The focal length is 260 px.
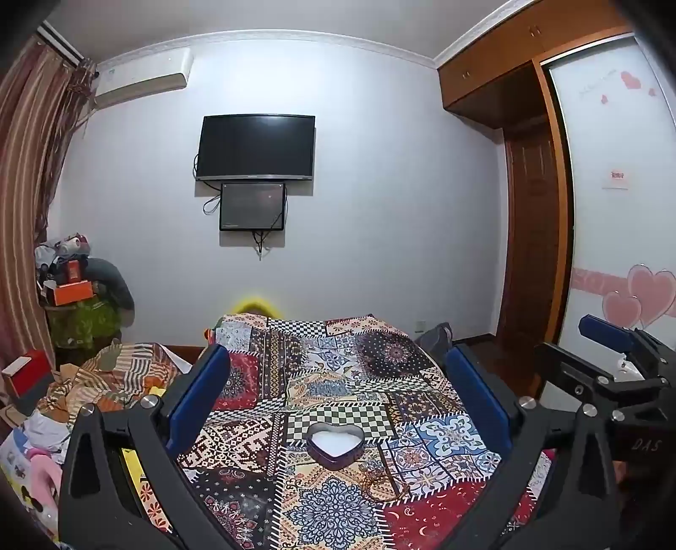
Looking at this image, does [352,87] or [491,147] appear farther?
[491,147]

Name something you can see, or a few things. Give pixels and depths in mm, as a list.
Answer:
- patchwork cloth [338,381]: 669 mm
- heart-shaped tin [335,440]: 384 mm

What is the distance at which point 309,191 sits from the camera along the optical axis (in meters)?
1.593

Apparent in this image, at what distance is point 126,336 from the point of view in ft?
4.566

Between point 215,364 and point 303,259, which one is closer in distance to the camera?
point 215,364

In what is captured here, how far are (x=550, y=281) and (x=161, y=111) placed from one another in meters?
3.081

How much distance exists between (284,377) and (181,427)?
72.9cm

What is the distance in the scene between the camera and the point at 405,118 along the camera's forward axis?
166.3 cm

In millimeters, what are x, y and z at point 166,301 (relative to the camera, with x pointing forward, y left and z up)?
(1455, 1153, -190)

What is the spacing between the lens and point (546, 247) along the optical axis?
4.950ft

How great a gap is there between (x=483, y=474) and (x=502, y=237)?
2.242 metres

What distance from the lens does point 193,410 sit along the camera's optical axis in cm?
7.6

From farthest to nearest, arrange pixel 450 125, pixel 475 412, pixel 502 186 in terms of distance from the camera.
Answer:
pixel 502 186, pixel 450 125, pixel 475 412

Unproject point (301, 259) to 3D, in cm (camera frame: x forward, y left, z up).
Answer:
(164.7, 23.9, 8.3)

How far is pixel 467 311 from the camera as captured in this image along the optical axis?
2.050 metres

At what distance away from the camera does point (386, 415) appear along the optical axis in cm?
48.5

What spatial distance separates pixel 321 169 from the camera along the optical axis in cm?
158.8

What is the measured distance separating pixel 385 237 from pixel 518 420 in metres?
1.742
